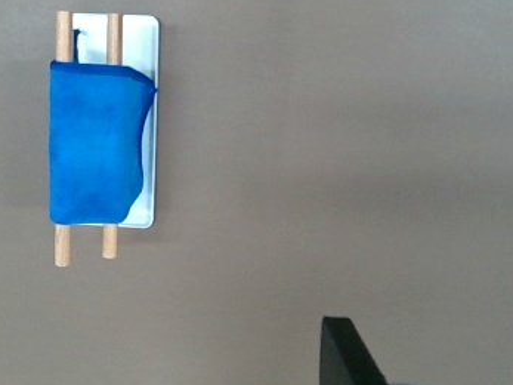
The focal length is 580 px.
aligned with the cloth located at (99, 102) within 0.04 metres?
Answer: nope
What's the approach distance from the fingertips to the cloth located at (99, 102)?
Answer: 36.9 centimetres
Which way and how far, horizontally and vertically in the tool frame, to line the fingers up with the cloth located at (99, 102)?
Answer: 7.1 centimetres to the left; 6.0 centimetres up
